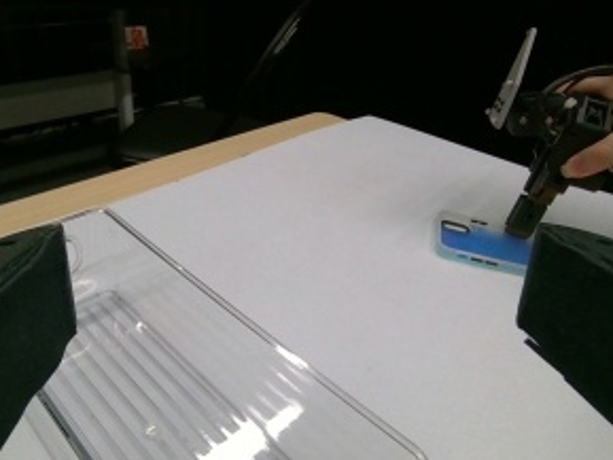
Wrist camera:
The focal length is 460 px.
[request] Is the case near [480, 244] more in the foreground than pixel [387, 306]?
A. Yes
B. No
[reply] B. No
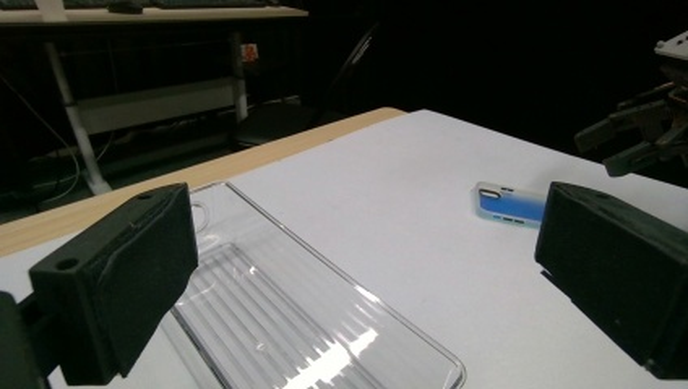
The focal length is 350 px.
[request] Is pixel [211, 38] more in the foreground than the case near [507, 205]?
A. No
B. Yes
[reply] A. No
